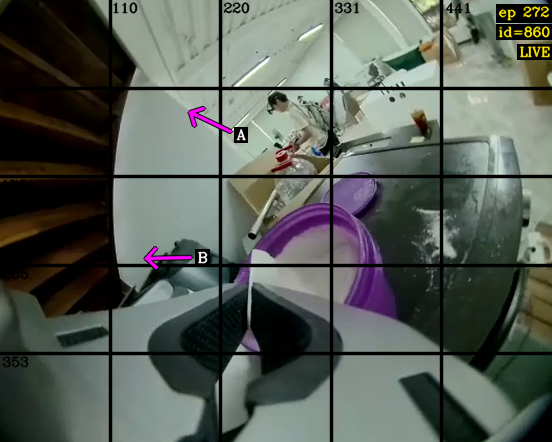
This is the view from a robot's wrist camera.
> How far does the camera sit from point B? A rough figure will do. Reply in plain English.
That's 1178 millimetres.
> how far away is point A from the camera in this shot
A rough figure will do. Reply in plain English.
1093 millimetres or so.
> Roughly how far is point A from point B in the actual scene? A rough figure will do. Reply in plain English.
Somewhere around 1416 millimetres.
